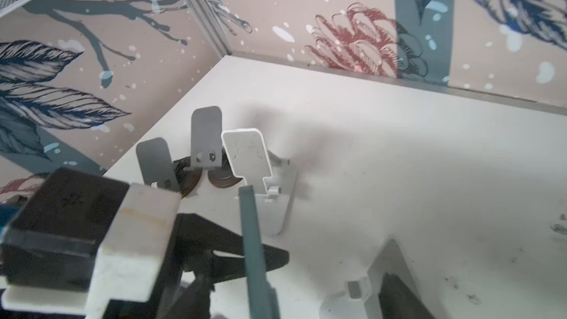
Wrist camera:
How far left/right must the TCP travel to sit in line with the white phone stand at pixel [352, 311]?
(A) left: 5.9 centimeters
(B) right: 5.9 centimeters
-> (B)
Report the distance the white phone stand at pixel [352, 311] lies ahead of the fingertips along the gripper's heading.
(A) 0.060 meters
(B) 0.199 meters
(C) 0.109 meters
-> (C)
